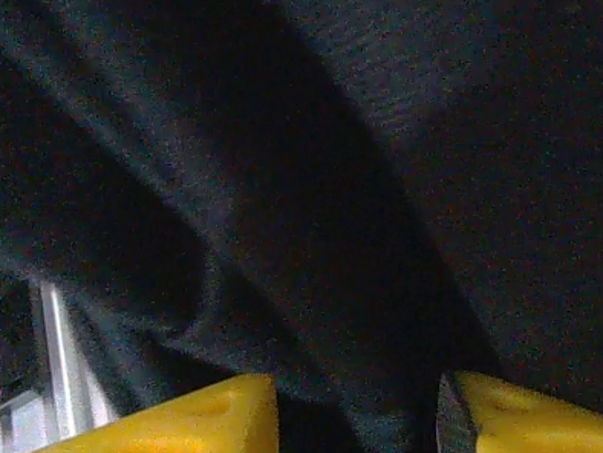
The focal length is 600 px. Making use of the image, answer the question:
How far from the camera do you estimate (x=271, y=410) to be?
0.293 feet

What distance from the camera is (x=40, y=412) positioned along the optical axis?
0.38m

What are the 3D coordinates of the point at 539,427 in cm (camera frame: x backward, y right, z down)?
(-7.1, 2.8, 2.4)

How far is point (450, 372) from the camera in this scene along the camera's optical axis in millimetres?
88

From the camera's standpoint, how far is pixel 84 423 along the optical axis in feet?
1.22

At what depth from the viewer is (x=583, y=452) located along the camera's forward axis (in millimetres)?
70

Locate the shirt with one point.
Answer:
(479, 39)

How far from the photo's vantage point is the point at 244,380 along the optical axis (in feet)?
0.29

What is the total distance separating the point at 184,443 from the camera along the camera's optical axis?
74 millimetres

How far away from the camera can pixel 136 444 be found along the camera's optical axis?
75mm
